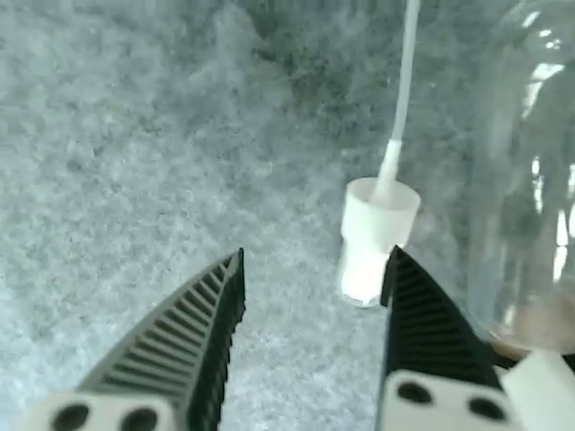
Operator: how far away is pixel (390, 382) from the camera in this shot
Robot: It's about 7.7 centimeters away.
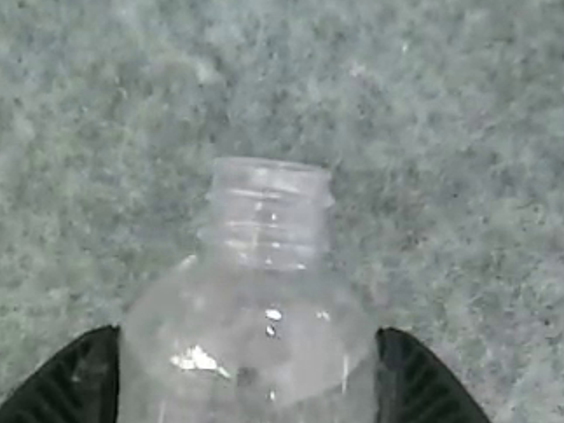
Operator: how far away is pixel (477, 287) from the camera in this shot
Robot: It's about 14.3 centimeters away.
